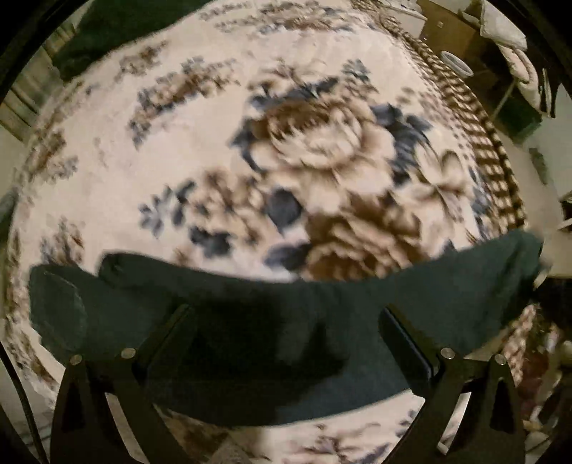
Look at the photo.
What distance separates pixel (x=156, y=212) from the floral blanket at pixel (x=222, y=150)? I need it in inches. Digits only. 4.6
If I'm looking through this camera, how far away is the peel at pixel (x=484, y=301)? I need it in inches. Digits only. No peel in view.
